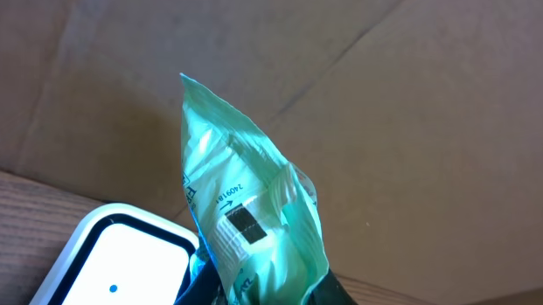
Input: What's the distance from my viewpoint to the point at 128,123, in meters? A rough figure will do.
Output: Depth: 0.22 m.
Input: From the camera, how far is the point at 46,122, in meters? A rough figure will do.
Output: 0.21 m.
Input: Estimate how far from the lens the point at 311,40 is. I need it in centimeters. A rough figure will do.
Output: The point at 311,40 sits about 18 cm away.
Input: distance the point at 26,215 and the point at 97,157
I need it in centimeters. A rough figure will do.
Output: Roughly 7 cm in a straight line.
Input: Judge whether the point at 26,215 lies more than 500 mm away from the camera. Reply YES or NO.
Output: NO
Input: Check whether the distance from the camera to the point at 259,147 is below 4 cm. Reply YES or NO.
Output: NO
